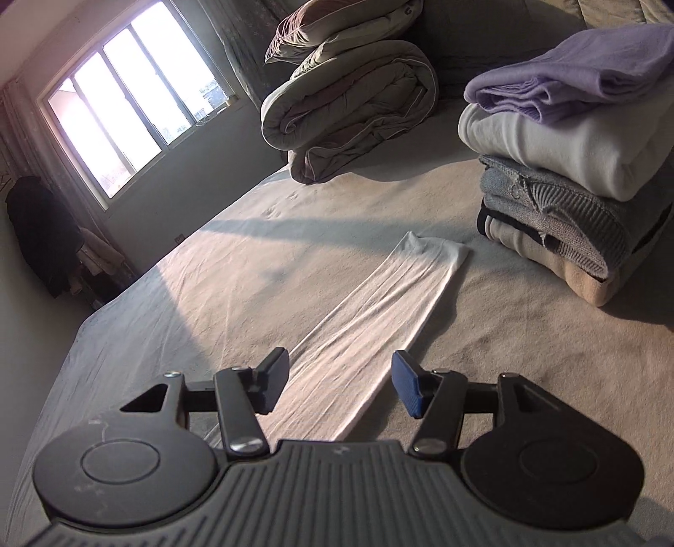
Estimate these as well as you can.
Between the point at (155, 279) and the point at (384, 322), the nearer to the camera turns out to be the point at (384, 322).
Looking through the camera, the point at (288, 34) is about 732 mm away.
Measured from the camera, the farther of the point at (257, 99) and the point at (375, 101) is the point at (257, 99).
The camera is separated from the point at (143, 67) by 1700 mm.
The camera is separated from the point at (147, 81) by 1771 mm.
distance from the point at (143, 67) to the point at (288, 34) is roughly 1952 mm
